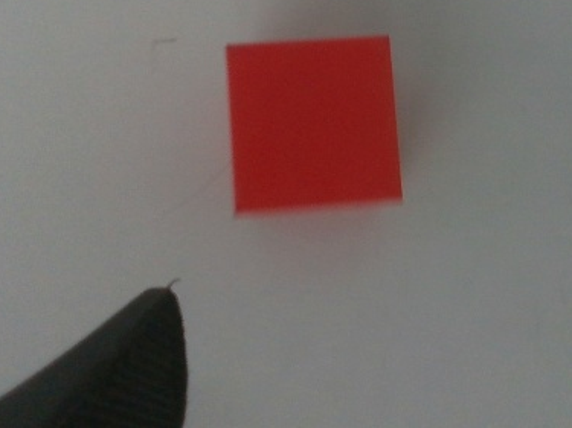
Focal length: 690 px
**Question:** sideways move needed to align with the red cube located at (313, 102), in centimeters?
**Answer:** left by 2.1 cm

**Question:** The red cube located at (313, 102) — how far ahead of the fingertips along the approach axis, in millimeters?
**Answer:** 95 mm

